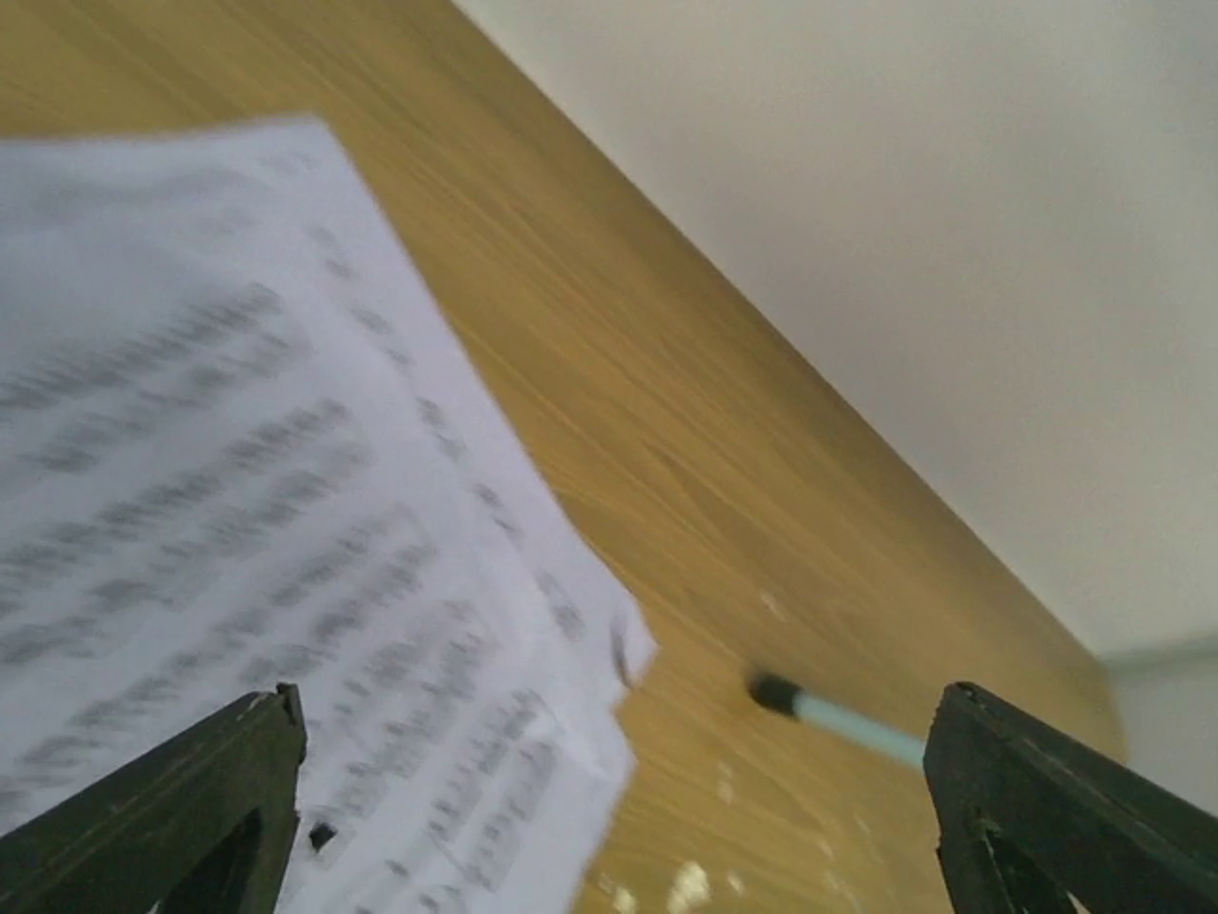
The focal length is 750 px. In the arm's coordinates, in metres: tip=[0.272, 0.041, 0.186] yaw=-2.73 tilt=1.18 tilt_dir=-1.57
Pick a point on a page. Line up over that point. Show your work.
Page: at (235, 518)
Going straight down, the gripper lands at: (175, 844)
Error right in the picture ≈ -0.009 m, after correcting for the viewing angle (in raw pixels, the point is right of the landing spot)
Error up in the picture ≈ 0.097 m
Picture right, in the arm's axes = (cos(yaw), sin(yaw)) = (cos(-2.73), sin(-2.73)) = (-0.916, -0.400)
Picture up, in the arm's axes = (-sin(yaw), cos(yaw)) = (0.400, -0.916)
Move = error right · picture right + error up · picture up = -0.009 · (-0.916, -0.400) + 0.097 · (0.400, -0.916) = (0.047, -0.085) m
Goal = tip + move = (0.272, 0.041) + (0.047, -0.085) = (0.319, -0.044) m
Length of the move = √(0.047² + (-0.085)²) = 0.097 m
Already lined up (within 0.02 m)? 0.097 ≥ 0.02, so no
